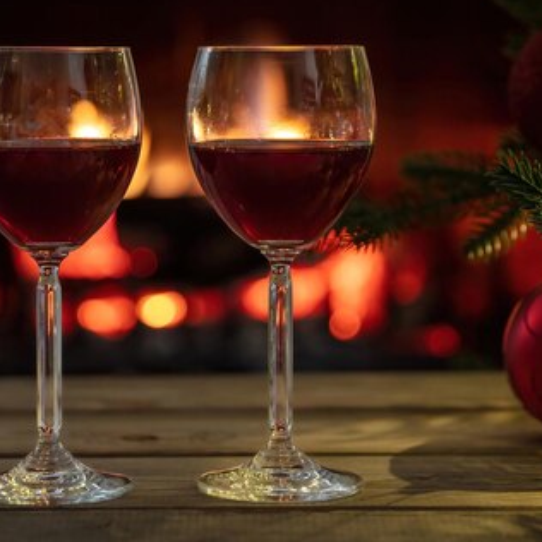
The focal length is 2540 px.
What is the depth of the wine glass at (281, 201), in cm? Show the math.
Edge pixels: (281, 45), (281, 502)
True size ≈ 20.3 cm
Apparent size = 502 - 45 = 457 px
Distance = focal length * true size / apparent size = 2540 * 20.3 / 457 = 112.8 cm
